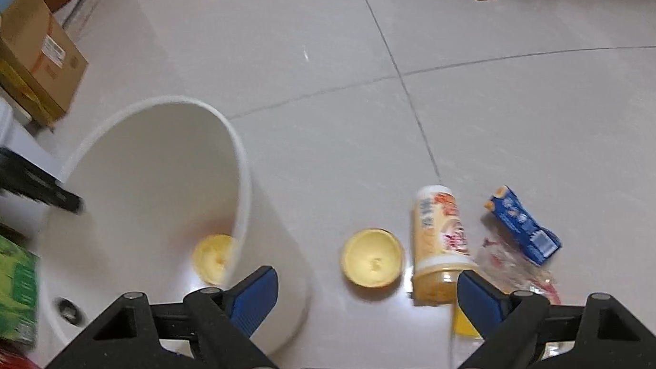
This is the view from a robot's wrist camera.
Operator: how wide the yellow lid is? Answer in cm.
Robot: 8.1 centimeters.
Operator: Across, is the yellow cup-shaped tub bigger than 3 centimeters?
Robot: Yep.
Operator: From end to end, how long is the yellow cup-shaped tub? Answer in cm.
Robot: 15.2 centimeters.
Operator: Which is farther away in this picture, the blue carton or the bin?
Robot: The blue carton.
